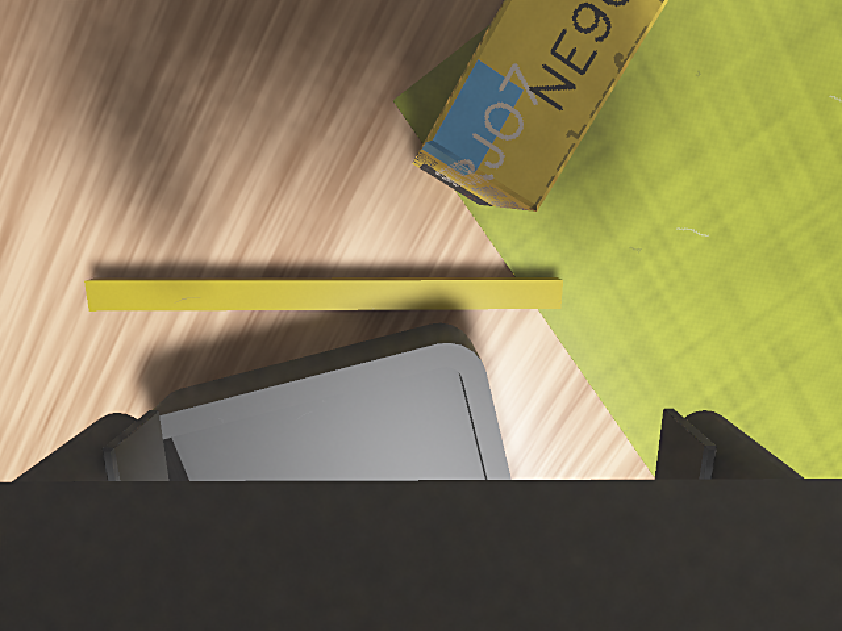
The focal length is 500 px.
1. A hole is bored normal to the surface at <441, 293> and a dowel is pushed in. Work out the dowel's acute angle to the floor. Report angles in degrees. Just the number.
90
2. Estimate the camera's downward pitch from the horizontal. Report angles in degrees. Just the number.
76
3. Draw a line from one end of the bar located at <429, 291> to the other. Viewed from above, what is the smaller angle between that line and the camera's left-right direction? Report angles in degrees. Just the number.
0
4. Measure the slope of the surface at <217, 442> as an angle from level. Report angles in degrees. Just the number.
0
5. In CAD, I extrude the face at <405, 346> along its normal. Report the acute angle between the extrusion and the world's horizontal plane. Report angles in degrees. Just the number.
1
